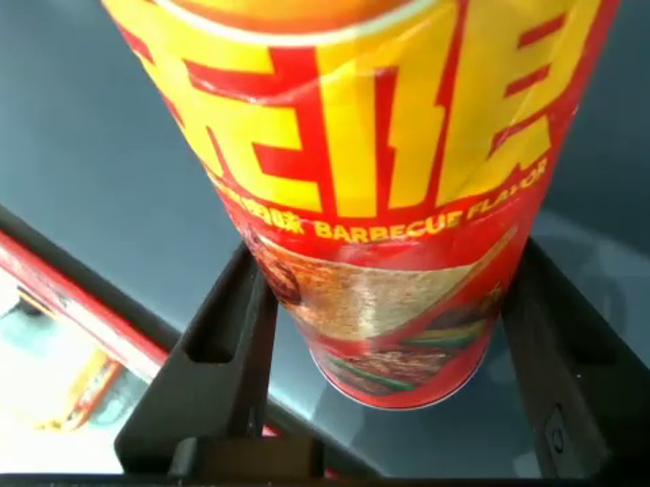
camera-to-spot at <16, 100> distance	10.2 inches
camera distance difference the spot at <38, 76> vs the spot at <240, 402>	7.3 inches
the spot at <425, 342> camera depth	3.8 inches
the spot at <29, 81> z-depth	10.3 inches
the spot at <52, 184> depth	9.2 inches
depth to the spot at <232, 421>	2.9 inches
